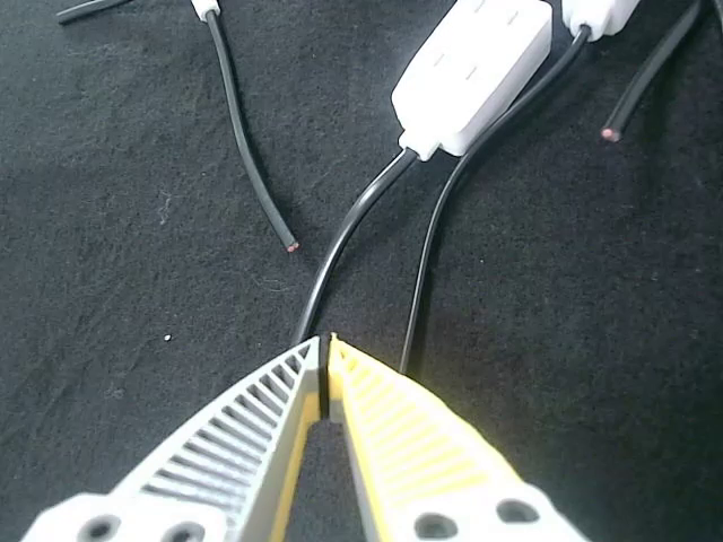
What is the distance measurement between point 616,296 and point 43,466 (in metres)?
0.198

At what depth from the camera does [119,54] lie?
232 mm

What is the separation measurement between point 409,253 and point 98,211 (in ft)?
0.429

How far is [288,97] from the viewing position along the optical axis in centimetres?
19.5

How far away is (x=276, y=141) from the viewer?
0.191 metres

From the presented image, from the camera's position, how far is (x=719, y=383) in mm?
128

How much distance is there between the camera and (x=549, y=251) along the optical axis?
150mm

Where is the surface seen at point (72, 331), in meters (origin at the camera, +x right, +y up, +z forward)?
(-0.105, -0.026, 0.197)

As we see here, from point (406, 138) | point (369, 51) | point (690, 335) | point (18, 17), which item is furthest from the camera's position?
point (18, 17)

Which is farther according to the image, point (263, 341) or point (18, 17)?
point (18, 17)

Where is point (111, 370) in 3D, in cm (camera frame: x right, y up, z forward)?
(-8.6, -3.9, 18.7)

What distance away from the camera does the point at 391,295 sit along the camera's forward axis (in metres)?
0.161

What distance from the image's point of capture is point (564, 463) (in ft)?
0.439

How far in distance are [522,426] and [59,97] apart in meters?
0.237

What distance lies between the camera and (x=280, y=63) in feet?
0.659

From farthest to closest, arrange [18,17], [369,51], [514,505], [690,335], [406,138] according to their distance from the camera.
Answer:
[18,17], [369,51], [406,138], [690,335], [514,505]

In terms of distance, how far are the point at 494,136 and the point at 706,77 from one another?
0.203 feet

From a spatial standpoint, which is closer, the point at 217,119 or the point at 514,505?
the point at 514,505

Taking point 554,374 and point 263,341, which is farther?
point 263,341

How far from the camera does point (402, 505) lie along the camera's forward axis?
0.079 meters

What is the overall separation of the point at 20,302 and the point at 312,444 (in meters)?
0.139

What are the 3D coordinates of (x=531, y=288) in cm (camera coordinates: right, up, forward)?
(5.3, -0.7, 14.9)
